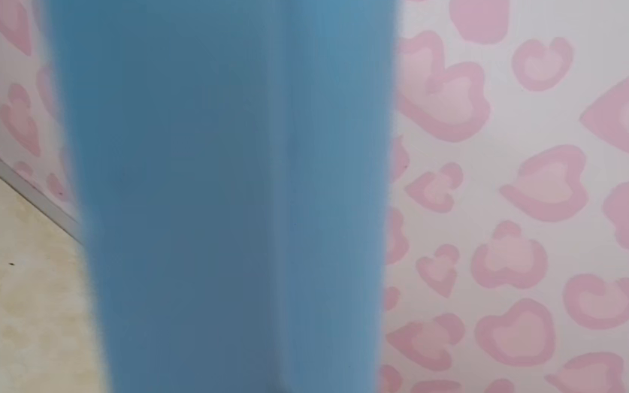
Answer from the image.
Of point (397, 337) and point (441, 98), is the latter farther from the camera? Write 1 for yes and 0 for no. Answer: 0
How far into the scene is point (67, 258), counting from the camera? Answer: about 59.5 cm
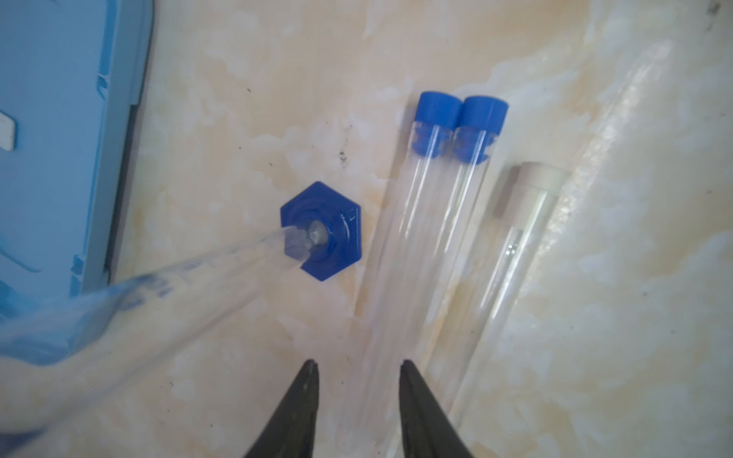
Of point (227, 231) and point (512, 73), is the latter farther from the camera? Write 1 for yes and 0 for no. Answer: 0
How far into the scene is point (57, 28), counting from the camera? Answer: about 13.6 cm
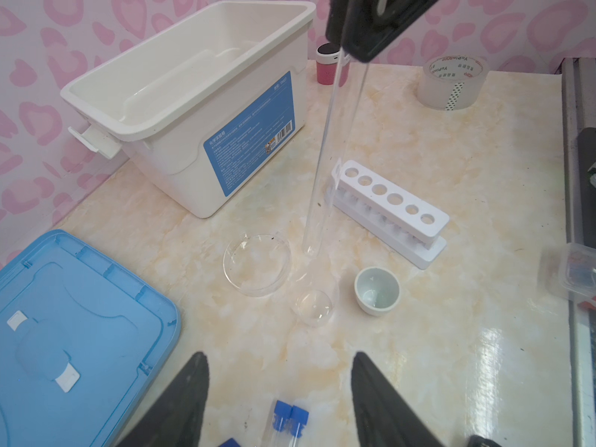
Of point (463, 418) and point (239, 90), is the latter farther from the camera? Write 1 for yes and 0 for no. Answer: 1
How far into the scene is point (257, 249), counting from the camera? Answer: about 34.5 cm
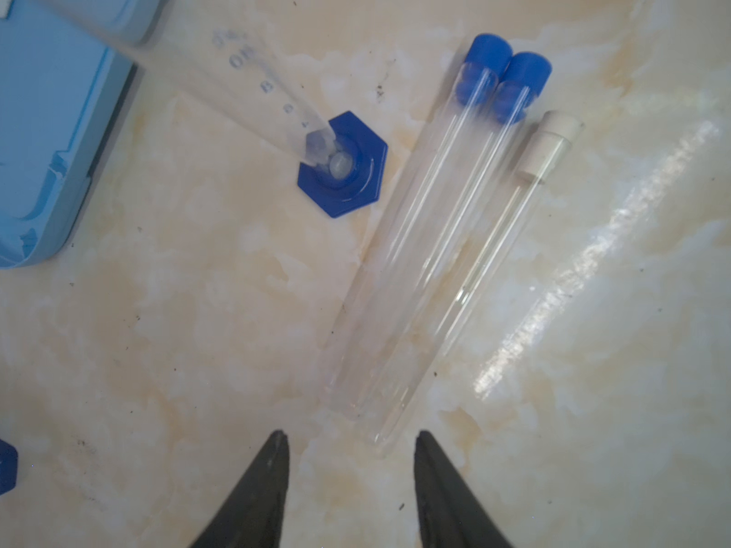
How far into the scene is point (37, 360), counting from the camera? Answer: about 18.6 cm
